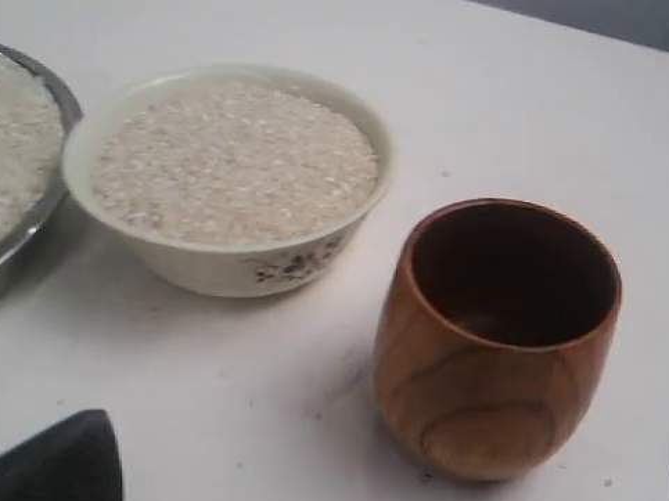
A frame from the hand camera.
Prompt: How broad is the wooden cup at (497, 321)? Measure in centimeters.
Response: 6.7

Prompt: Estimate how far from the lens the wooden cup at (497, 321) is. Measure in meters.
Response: 0.255

